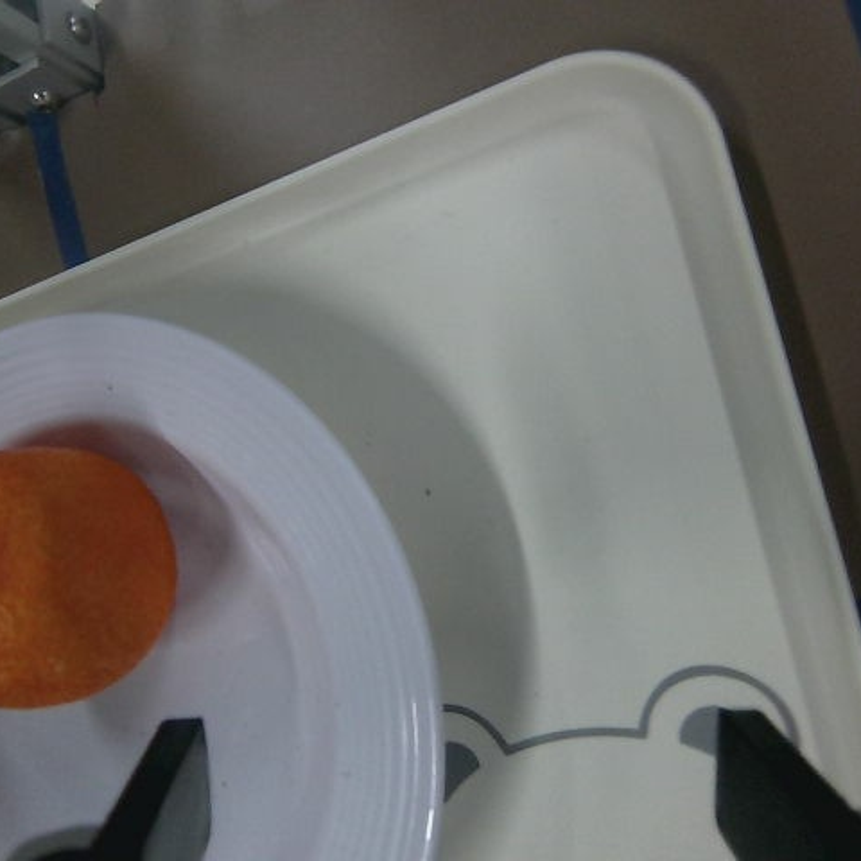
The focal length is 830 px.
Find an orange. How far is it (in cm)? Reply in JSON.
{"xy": [26, 560], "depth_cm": 19.8}
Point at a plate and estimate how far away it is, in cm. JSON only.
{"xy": [296, 641], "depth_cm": 23.7}
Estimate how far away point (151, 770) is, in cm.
12.5
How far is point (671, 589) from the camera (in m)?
0.203
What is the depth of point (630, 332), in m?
0.210
